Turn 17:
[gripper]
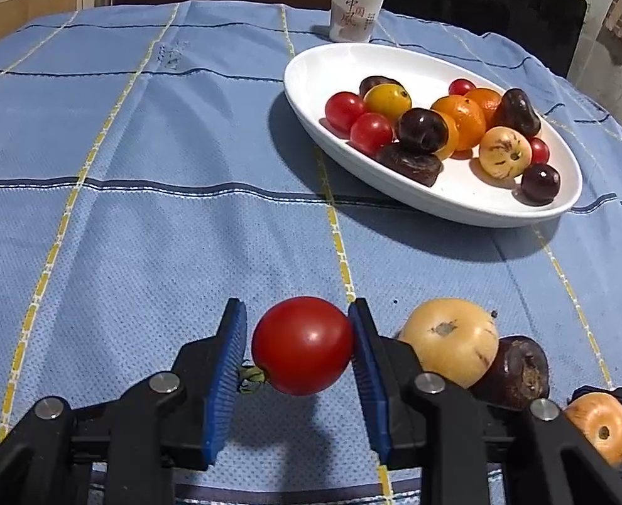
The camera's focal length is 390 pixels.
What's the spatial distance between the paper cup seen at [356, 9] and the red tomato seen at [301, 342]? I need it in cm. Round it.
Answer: Somewhere around 43 centimetres.
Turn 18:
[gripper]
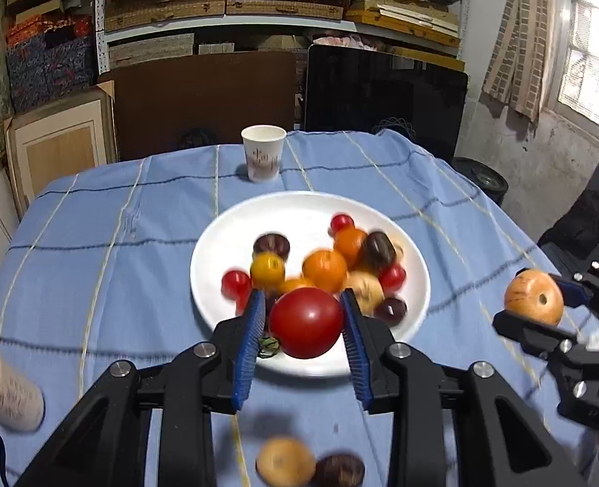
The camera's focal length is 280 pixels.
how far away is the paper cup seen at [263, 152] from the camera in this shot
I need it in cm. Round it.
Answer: Its depth is about 42 centimetres.
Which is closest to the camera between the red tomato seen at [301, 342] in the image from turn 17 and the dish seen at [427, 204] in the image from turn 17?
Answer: That would be the red tomato.
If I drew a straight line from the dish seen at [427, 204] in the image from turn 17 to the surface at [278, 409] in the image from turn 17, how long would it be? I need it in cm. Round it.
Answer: They're about 13 centimetres apart.
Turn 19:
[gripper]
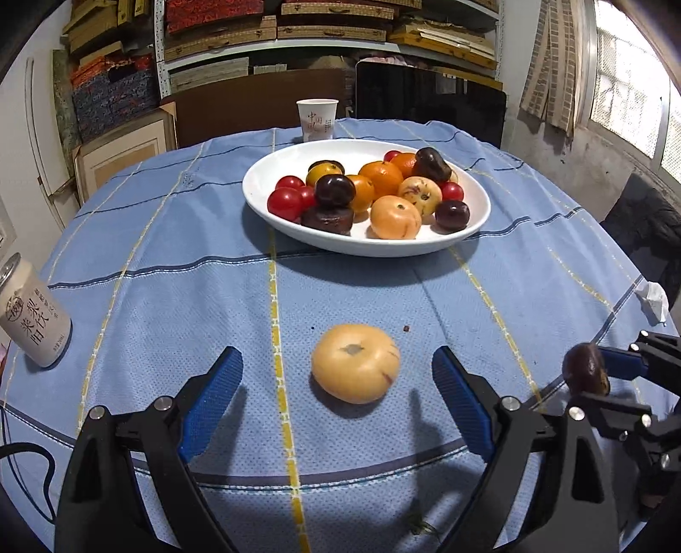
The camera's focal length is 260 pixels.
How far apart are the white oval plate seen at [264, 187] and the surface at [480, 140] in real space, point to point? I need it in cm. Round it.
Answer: Approximately 157 centimetres.
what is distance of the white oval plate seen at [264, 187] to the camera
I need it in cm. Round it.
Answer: Looks like 25 centimetres.
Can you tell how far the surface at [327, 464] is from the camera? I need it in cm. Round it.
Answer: Somewhere near 10 centimetres.
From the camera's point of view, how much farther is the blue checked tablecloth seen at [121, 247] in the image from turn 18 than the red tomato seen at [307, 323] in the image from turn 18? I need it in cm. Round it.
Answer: About 22 centimetres.
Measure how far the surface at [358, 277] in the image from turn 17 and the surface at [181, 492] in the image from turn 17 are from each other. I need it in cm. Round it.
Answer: About 13 centimetres, straight-line.
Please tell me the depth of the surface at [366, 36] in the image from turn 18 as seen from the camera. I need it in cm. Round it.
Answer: It's 113 centimetres away.
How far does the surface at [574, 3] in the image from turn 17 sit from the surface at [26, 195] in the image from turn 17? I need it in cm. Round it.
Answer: Roughly 186 centimetres in a straight line.
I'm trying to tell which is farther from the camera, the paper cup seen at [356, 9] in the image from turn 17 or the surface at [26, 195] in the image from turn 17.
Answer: The paper cup seen at [356, 9] in the image from turn 17 is further.
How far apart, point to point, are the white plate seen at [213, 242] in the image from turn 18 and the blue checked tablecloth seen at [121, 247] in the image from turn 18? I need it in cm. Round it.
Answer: My estimate is 14 centimetres.
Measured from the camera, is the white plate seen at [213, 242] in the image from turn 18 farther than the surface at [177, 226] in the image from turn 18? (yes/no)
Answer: no
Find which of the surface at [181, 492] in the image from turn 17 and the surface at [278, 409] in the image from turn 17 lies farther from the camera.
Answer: The surface at [278, 409] in the image from turn 17 lies farther out.
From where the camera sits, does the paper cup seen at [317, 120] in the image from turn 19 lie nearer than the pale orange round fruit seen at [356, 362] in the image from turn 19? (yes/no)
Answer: no
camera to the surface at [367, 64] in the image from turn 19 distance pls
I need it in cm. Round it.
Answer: Maybe 89 centimetres.
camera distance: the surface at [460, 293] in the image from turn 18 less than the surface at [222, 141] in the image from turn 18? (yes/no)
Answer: yes
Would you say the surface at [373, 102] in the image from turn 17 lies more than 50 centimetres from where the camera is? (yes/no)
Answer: no
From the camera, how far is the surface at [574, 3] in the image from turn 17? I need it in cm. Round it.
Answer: Estimated at 109 centimetres.
